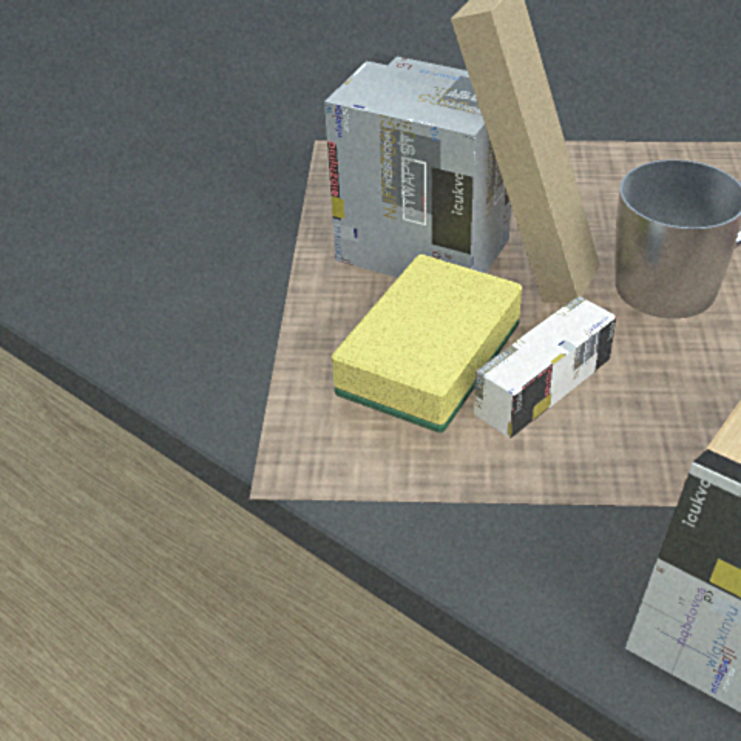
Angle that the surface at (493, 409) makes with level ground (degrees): 90 degrees
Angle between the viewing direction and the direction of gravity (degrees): 48 degrees
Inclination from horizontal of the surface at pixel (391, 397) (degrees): 89 degrees
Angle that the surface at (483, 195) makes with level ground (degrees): 90 degrees
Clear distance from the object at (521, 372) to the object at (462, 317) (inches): 0.3in
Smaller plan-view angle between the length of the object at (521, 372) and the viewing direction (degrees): 48 degrees
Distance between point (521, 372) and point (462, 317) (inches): 2.4in
